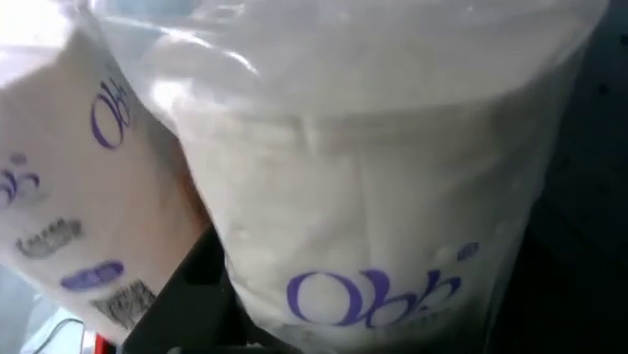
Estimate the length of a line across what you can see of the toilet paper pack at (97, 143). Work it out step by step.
Actual span ≈ 14.2 cm
Opposite edges: (97, 39), (97, 329)
Span in the image = 329 - 39 = 290 px
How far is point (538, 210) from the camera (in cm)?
23.6
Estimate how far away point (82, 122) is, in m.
0.133
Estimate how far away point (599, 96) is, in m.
0.187
